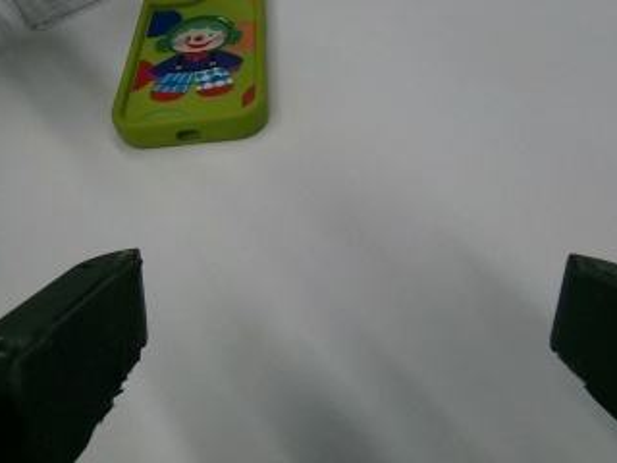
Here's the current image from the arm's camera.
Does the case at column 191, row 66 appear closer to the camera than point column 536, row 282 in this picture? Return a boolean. False
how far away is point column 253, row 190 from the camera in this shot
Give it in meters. It's roughly 0.186 meters from the lens.
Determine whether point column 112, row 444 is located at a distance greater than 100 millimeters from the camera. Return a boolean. True
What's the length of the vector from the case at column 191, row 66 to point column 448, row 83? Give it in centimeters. 13.4 centimeters or so.
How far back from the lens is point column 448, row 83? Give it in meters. Approximately 0.216 meters.
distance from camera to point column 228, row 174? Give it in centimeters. I'd say 19.1 centimeters.
